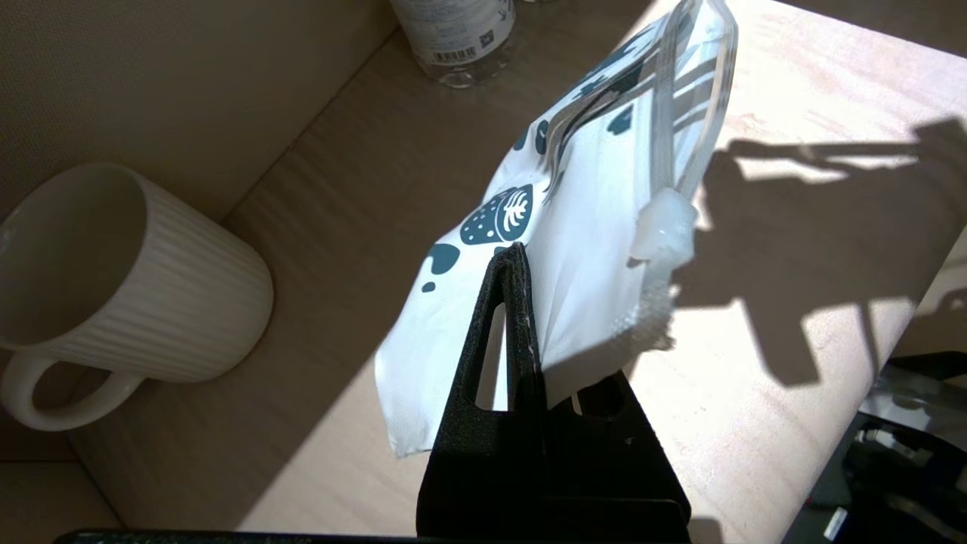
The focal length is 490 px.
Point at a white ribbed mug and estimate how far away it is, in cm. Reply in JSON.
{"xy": [136, 288], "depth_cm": 20.9}
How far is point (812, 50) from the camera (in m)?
0.285
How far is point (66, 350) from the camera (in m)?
0.208
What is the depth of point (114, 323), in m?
0.209
